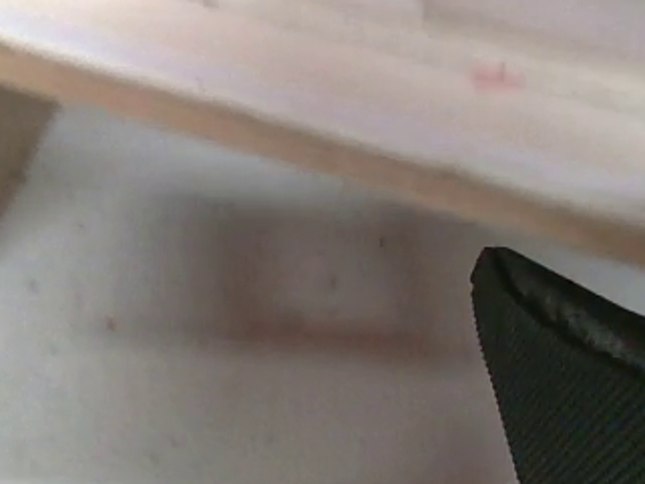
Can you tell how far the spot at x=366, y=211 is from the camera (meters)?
I'd say 0.249 m.
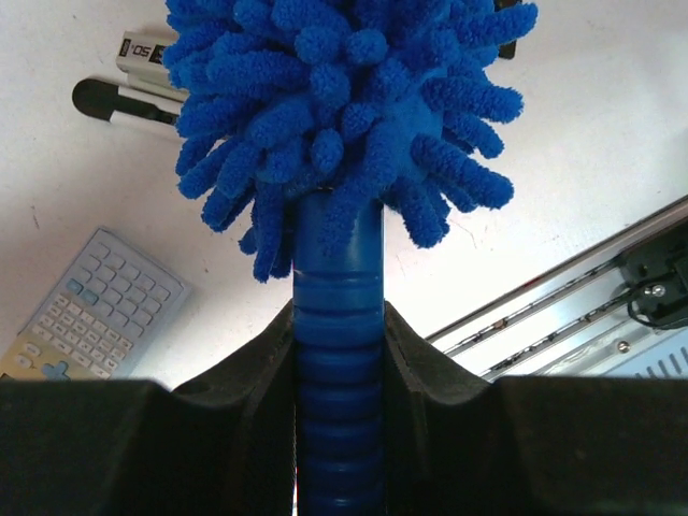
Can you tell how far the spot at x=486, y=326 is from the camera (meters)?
I'd say 0.333 m.
